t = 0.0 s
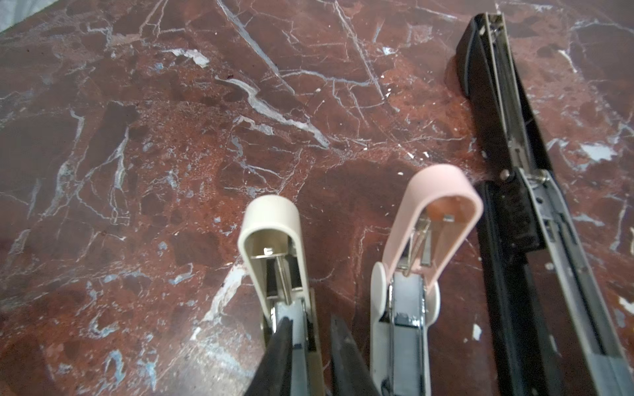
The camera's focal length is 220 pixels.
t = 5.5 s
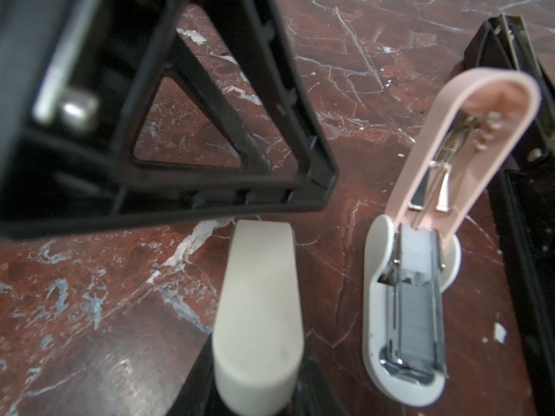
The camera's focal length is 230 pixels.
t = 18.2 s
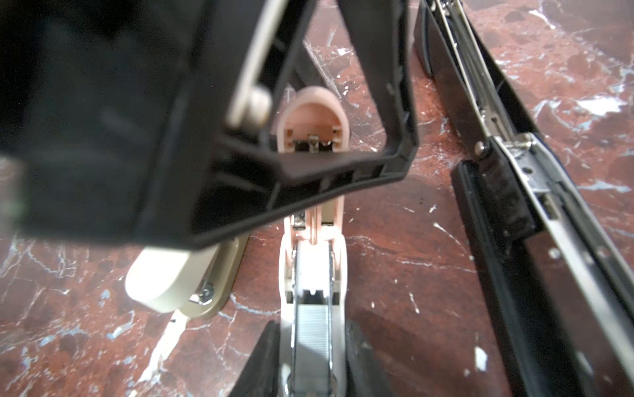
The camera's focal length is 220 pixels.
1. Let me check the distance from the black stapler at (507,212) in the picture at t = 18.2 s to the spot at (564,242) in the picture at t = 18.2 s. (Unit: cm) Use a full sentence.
A straight line from the black stapler at (507,212) in the picture at t = 18.2 s to the spot at (564,242) in the picture at t = 18.2 s would be 1.9 centimeters long.
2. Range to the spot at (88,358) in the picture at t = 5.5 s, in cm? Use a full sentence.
Looking through the camera, the spot at (88,358) in the picture at t = 5.5 s is about 9.1 centimeters away.
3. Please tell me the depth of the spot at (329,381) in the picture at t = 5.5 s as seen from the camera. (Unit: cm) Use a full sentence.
Seen from the camera, the spot at (329,381) in the picture at t = 5.5 s lies at a depth of 9.5 centimeters.
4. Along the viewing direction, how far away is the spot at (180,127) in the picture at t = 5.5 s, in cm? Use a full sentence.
From the lens, the spot at (180,127) in the picture at t = 5.5 s is about 16.3 centimeters away.
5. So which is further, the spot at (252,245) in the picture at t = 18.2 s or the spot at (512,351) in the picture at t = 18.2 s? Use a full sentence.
Of the spot at (252,245) in the picture at t = 18.2 s and the spot at (512,351) in the picture at t = 18.2 s, the more distant from the viewpoint is the spot at (252,245) in the picture at t = 18.2 s.
